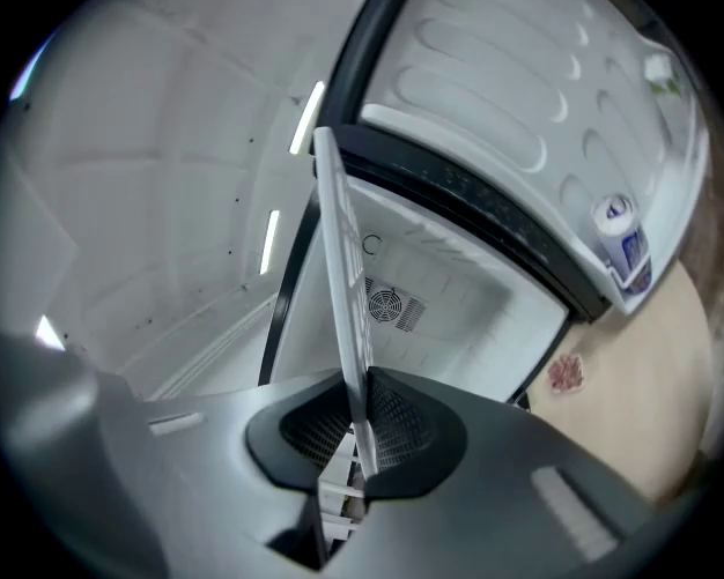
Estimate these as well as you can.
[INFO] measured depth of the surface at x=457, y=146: 0.11 meters
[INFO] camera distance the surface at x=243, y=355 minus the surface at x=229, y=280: -0.90 meters
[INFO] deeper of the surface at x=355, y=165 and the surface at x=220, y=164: the surface at x=220, y=164
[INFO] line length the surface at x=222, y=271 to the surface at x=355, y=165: 4.67 meters
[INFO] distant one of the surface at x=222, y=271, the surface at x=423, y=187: the surface at x=222, y=271
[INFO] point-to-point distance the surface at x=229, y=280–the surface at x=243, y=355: 2.06 meters
